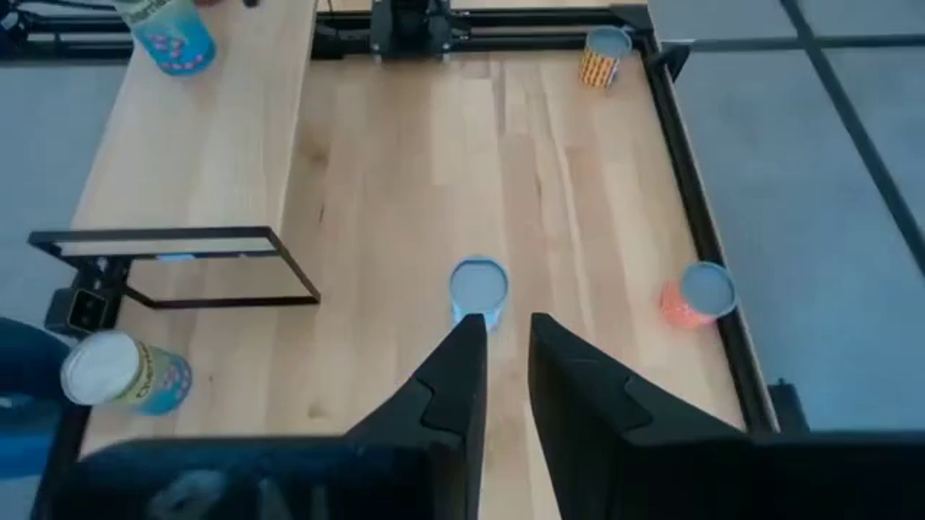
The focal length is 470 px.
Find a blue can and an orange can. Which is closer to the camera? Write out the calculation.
Blue can: at (480, 282), depth ~ 49.3 cm
Orange can: at (609, 44), depth ~ 67.4 cm
Compare the depths: 49.3 < 67.4
Closer to the camera: blue can
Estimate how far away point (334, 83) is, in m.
0.71
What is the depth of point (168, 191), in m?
0.45
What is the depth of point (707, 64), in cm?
192.3
